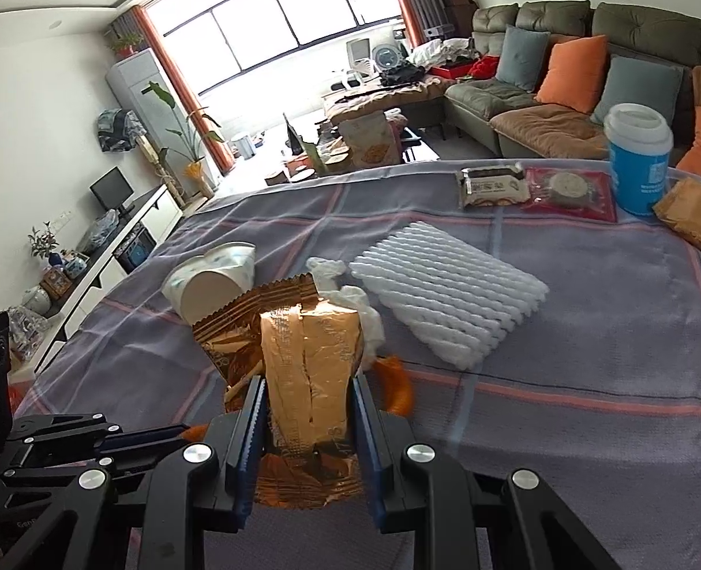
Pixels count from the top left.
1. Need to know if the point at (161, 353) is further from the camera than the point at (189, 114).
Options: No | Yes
No
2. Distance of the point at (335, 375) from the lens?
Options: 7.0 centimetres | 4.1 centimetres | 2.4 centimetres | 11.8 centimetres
11.8 centimetres
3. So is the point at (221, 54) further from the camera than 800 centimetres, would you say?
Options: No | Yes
No
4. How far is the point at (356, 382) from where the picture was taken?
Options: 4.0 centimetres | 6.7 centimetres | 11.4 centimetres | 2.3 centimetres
11.4 centimetres
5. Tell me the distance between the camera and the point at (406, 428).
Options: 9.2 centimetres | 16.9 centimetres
9.2 centimetres
